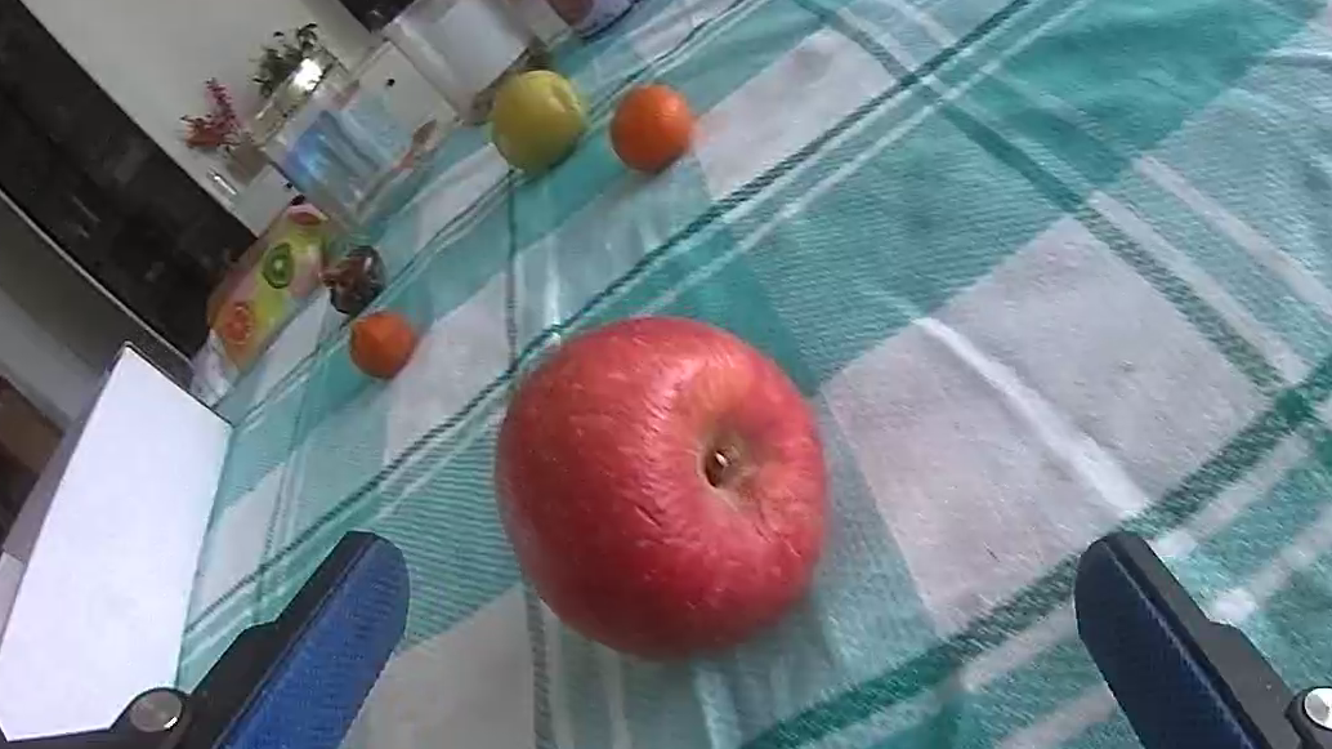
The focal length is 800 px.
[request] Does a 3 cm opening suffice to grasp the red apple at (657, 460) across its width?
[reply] No.
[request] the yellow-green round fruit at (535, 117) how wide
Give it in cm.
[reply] 5.0 cm.
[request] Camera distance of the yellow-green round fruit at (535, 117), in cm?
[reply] 37.3 cm.
